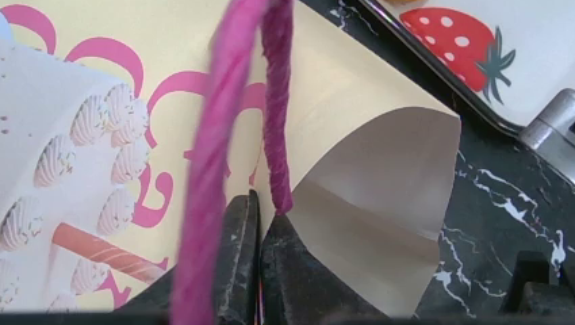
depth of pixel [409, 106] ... 13.5 cm.
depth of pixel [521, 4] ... 40.6 cm.
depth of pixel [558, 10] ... 41.1 cm.
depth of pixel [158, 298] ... 8.3 cm.
